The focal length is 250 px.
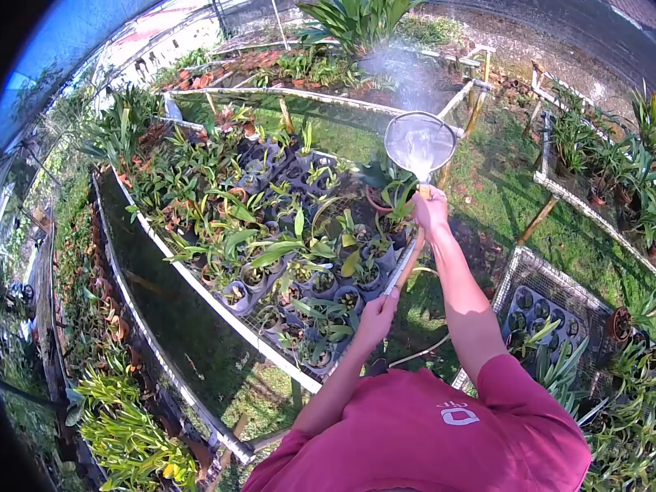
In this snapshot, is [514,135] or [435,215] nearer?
[435,215]

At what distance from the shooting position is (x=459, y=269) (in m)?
0.42

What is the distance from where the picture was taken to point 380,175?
2.994ft

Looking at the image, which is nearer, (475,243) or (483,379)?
(483,379)

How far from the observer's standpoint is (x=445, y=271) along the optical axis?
445mm

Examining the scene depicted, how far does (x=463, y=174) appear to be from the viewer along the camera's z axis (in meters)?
1.74

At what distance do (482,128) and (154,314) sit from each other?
3.35 m

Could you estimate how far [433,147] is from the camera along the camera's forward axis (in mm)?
602

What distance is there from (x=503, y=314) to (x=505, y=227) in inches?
40.29

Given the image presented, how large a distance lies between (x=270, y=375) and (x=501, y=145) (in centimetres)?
266.5

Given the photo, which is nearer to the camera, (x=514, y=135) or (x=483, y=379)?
(x=483, y=379)

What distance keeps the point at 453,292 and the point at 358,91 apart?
149.5cm

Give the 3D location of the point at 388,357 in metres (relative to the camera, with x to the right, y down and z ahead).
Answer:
(0.324, 0.622, 1.285)

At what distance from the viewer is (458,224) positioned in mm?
1612

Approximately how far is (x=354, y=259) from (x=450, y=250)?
0.44 metres

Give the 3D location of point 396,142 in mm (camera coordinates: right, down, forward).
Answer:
(181, -285, 631)

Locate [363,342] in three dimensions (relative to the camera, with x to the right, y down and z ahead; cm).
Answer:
(6.7, 18.8, 46.2)

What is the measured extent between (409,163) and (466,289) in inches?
15.61

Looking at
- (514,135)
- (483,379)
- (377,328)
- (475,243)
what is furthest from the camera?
(514,135)

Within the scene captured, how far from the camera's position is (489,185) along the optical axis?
1652 mm

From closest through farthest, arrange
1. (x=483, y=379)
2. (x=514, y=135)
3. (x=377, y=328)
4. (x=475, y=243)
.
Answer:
1. (x=483, y=379)
2. (x=377, y=328)
3. (x=475, y=243)
4. (x=514, y=135)

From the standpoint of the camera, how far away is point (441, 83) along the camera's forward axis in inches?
53.35

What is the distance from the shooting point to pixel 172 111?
2.70 meters
